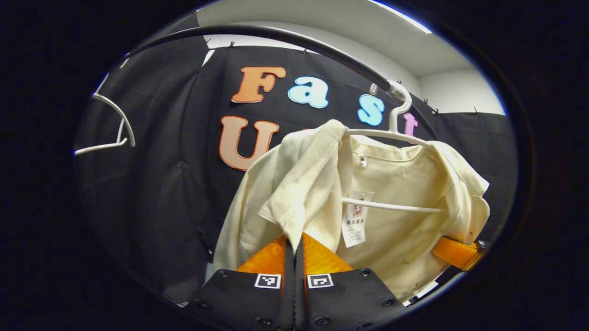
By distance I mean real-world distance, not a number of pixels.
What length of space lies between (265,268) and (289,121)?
728mm

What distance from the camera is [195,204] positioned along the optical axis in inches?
29.41

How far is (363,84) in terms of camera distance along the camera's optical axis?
0.76m

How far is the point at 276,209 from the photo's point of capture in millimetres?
128

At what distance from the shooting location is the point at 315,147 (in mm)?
150

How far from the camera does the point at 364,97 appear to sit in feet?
2.46

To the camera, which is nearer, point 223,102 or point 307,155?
point 307,155

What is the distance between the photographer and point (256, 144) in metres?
0.71

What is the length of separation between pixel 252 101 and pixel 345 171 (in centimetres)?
72.1

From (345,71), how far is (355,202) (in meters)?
1.02

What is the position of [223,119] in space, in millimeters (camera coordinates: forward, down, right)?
(697, -290, -374)

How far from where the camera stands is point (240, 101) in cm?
69.5

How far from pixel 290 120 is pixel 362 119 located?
42.0cm

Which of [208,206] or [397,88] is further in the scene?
[208,206]

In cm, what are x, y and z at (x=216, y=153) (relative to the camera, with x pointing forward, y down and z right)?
(72.5, -8.1, -41.4)

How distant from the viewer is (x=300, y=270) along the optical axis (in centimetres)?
7.5

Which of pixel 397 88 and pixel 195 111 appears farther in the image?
pixel 195 111
